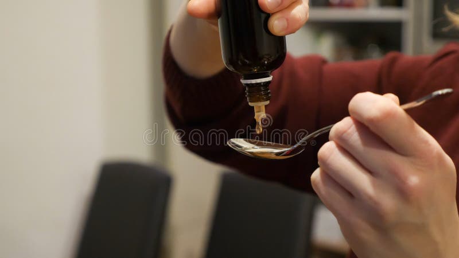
Straight-line distance, the ribbed cuff at column 199, row 91 to the point at column 386, row 79: 17.1 centimeters.
From where the picture was taken, the ribbed cuff at column 199, row 91 is about 55.9 centimeters away.
The range from the camera to the white ring on bottle is 41.2 centimeters.
Seen from the camera, of the point at column 386, row 79 and the spoon handle the further one is the point at column 386, row 79.
From the lens, the metal spoon at column 300, row 145 is about 44.8 centimeters away.
Straight-line distance, the metal spoon at column 300, row 145 to the white ring on bottle at column 257, row 80: 6.3 centimeters.
The distance between the camera and the point at column 407, row 70 comes out to 58.6 centimeters.
The z-distance from the camera to the point at column 199, row 45 is 53.3 centimeters.
